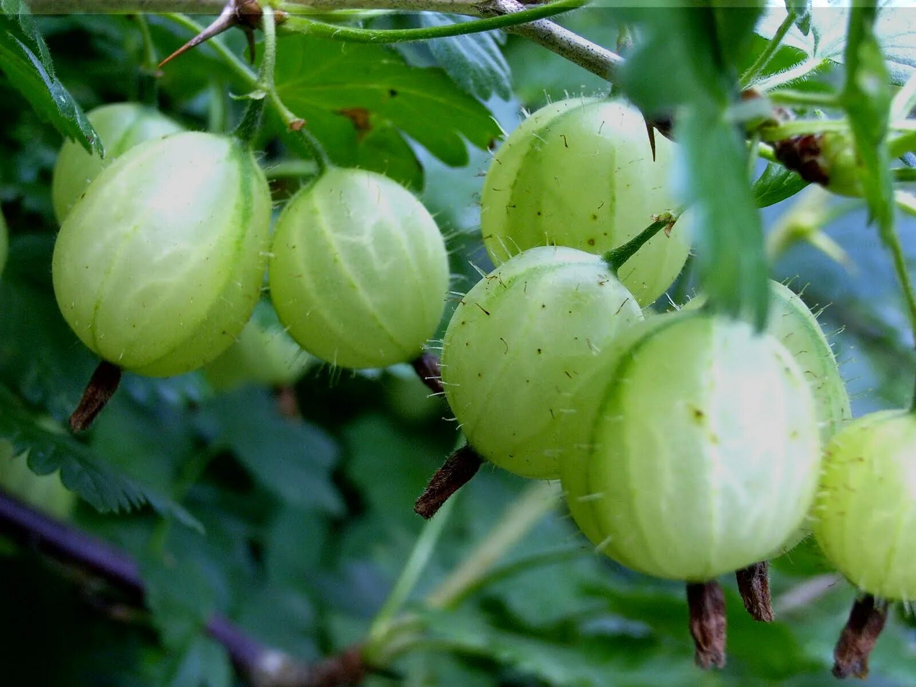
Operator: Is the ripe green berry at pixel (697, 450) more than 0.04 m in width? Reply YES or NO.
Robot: NO
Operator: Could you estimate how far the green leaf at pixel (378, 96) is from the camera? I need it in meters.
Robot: 0.14
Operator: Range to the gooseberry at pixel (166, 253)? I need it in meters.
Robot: 0.11
